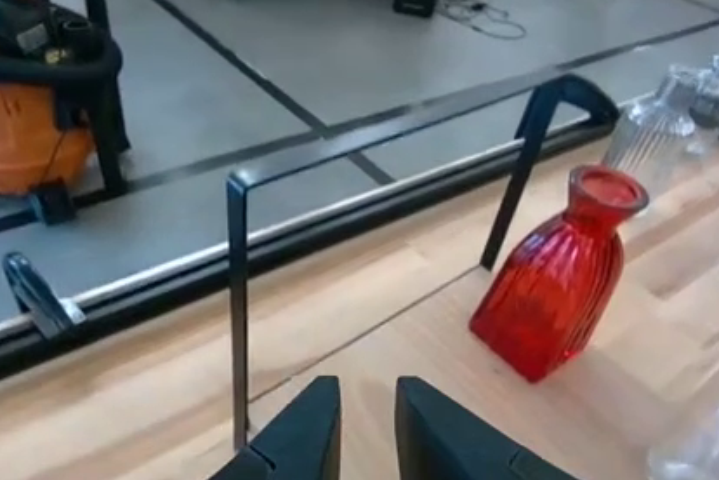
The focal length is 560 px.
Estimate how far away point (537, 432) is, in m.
0.294
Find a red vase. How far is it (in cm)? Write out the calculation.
Pixel: (546, 301)
Endpoints: (509, 364), (622, 174)
Apparent size = √((622 - 509)² + (364 - 174)²) = 221 px
Actual size ≈ 11.6 cm
Depth = focal length · actual size / apparent size = 560 · 11.6 / 221 = 29.4 cm
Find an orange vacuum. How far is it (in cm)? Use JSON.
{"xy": [13, 61], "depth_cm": 142.2}
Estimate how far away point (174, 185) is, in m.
1.930
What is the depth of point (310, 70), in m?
2.689
